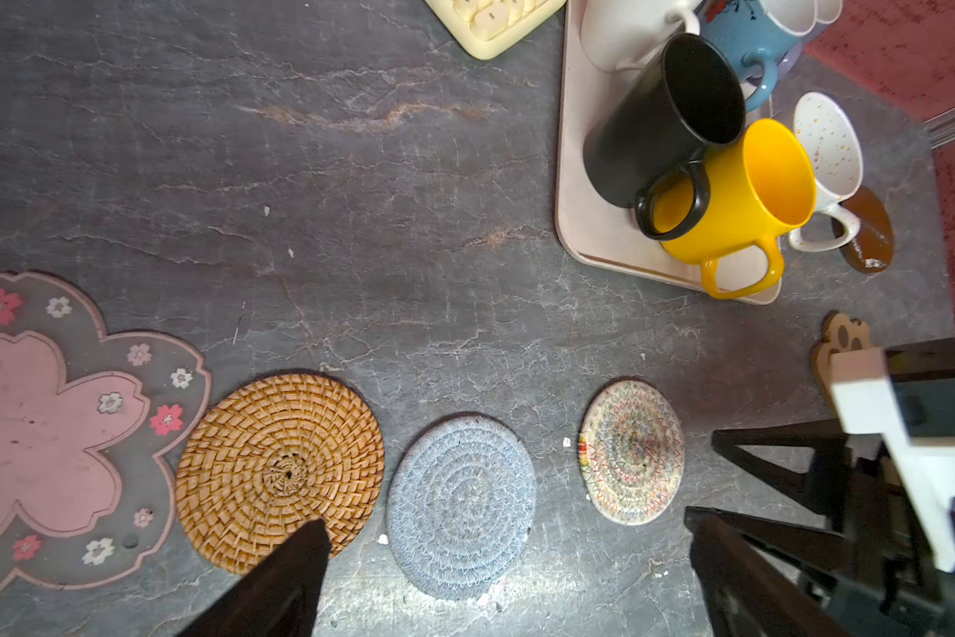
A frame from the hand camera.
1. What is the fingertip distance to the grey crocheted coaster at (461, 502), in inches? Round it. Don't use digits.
Seven inches.
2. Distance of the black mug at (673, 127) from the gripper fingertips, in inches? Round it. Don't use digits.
Ten inches.
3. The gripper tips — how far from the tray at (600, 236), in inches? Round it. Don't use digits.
Eleven inches.
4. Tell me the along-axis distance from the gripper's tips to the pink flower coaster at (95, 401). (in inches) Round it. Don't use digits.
Four inches.
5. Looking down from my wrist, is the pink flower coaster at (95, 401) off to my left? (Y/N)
Y.
